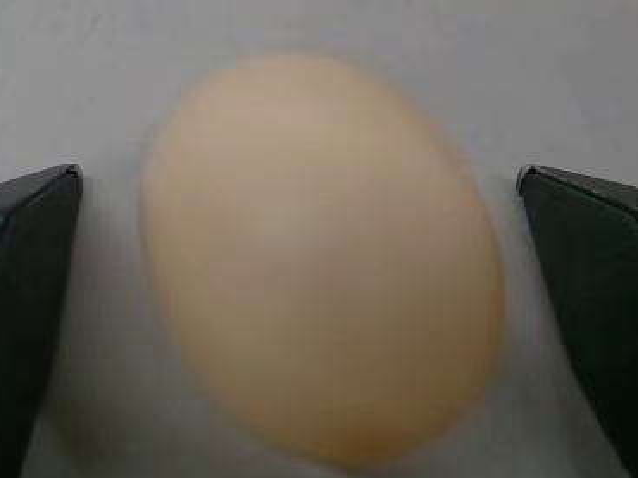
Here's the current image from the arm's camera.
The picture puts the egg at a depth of 7.5 cm.
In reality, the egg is 4.6 cm wide.
